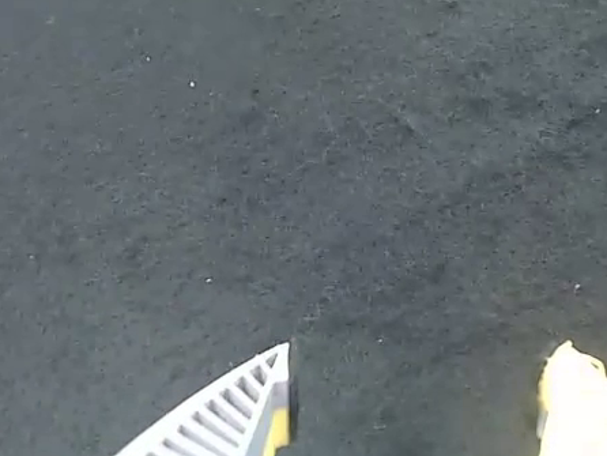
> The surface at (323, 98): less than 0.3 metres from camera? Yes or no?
yes
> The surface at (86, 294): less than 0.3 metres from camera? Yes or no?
yes
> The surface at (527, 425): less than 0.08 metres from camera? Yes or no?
no
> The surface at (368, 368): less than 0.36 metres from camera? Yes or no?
yes
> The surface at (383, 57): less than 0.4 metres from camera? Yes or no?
yes
